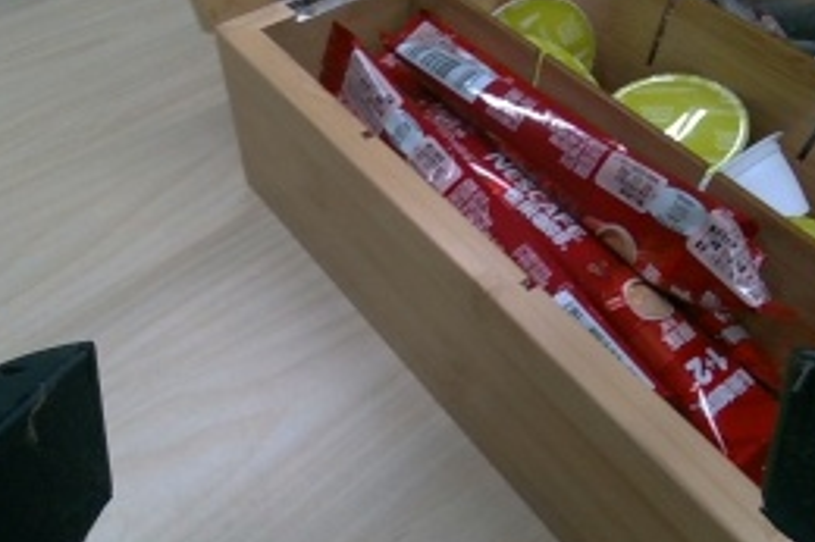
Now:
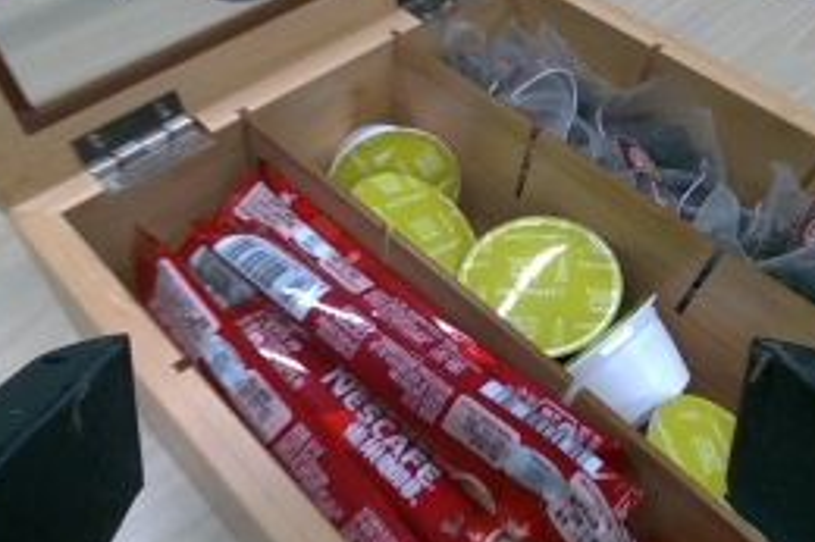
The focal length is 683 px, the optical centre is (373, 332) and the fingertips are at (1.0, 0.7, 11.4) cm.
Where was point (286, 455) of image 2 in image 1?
[457, 203]
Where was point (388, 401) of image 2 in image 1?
[543, 170]
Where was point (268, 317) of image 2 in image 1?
[436, 112]
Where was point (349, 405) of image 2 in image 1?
[508, 177]
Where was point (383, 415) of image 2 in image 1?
[537, 186]
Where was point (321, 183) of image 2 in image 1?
[482, 20]
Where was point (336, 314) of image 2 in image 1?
[501, 101]
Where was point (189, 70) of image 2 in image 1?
out of view
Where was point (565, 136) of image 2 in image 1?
out of view
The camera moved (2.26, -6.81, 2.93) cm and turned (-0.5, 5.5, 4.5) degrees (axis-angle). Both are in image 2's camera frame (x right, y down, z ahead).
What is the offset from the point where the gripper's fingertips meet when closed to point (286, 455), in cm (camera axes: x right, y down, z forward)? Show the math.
In image 1: (457, 203)
Lens distortion: small
Corrected for the turn = (457, 203) rotated by (0.5, -5.5, -4.5) degrees = (381, 194)
Shift in y = 194 − 455 = -261 px
Pixels from centre = 194 − 332 = -138 px
Depth = (focal length × move down − pixels from centre × move ahead) / shift = (683 × (-6.81) − (-138) × 2.93) / (-261) = (-4651.23 − (-404.34)) / (-261) = -4246.89 / (-261) = 16.3 cm
Right of the camera = (x − centre x) × depth / focal length = (286 − 373) × 16.3 / 683 = -2.1 cm
Down from the camera = (y − centre y) × depth / focal length = (455 − 332) × 16.3 / 683 = 2.9 cm
From the fingertips = (right, down, depth) − fingertips = (-2.1, 2.9, 16.3) − (1.0, 0.7, 11.4) = (-3.1, 2.2, 4.9) cm
Would closing now pinch that exact spot? no
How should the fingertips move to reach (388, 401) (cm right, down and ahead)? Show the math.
In image 1: (543, 170)
Lens distortion: small
Corrected for the turn = (543, 170) rotated by (0.5, -5.5, -4.5) degrees = (462, 157)
Shift in y = 157 − 401 = -244 px
Pixels from centre = 157 − 332 = -175 px
Depth = (focal length × move down − pixels from centre × move ahead) / shift = (683 × (-6.81) − (-175) × 2.93) / (-244) = (-4651.23 − (-512.75)) / (-244) = -4138.48 / (-244) = 17.0 cm
Right of the camera = (x − centre x) × depth / focal length = (388 − 373) × 17.0 / 683 = 0.4 cm
Down from the camera = (y − centre y) × depth / focal length = (401 − 332) × 17.0 / 683 = 1.7 cm
From the fingertips = (right, down, depth) − fingertips = (0.4, 1.7, 17.0) − (1.0, 0.7, 11.4) = (-0.6, 1.0, 5.6) cm
Would closing now pinch that exact spot? no
